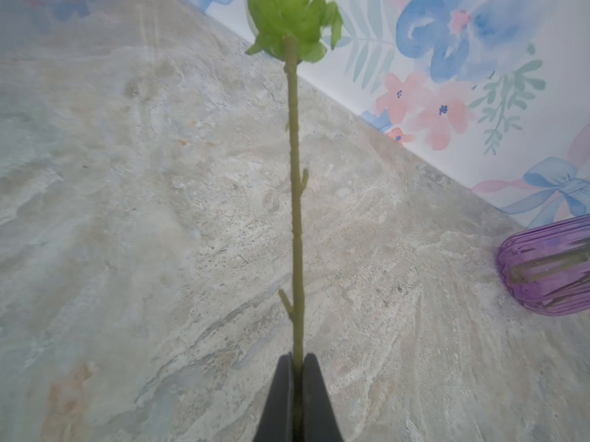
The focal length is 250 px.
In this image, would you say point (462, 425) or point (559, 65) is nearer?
point (462, 425)

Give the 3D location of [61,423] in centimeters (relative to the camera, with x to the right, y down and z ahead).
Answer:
(-12.8, 10.4, 13.3)

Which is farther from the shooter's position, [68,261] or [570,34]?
[570,34]

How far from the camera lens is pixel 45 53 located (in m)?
0.23

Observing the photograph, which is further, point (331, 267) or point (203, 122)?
point (203, 122)

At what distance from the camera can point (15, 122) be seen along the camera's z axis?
0.19 metres

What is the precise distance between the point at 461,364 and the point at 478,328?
56 millimetres

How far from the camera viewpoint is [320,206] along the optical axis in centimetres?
27.1

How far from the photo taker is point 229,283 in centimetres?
19.9

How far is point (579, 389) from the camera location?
0.983ft

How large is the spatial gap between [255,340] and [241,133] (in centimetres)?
20.0

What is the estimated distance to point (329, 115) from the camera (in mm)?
350

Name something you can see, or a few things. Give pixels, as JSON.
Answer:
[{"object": "thin green stem", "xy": [295, 229]}]

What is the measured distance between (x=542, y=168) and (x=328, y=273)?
39.7 centimetres

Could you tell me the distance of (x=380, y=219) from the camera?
29.8cm

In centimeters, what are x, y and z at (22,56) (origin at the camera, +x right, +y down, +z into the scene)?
(-23.8, -13.4, 22.0)

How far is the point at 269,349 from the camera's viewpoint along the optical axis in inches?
7.40

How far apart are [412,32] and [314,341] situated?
0.36 metres
